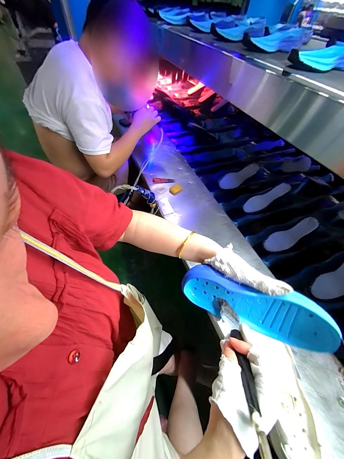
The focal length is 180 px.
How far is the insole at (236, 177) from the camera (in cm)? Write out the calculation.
Endpoints: (219, 186), (258, 169)
Physical size ~ 20.4 cm
Apparent size = sqrt((258 - 219)**2 + (186 - 169)**2) = 43 px
Depth = focal length * physical size / apparent size = 180 * 20.4 / 43 = 85.4 cm
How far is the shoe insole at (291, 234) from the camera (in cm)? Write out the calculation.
Endpoints: (264, 248), (318, 223)
Physical size ~ 22.4 cm
Apparent size = sqrt((318 - 264)**2 + (248 - 223)**2) = 60 px
Depth = focal length * physical size / apparent size = 180 * 22.4 / 60 = 67.2 cm
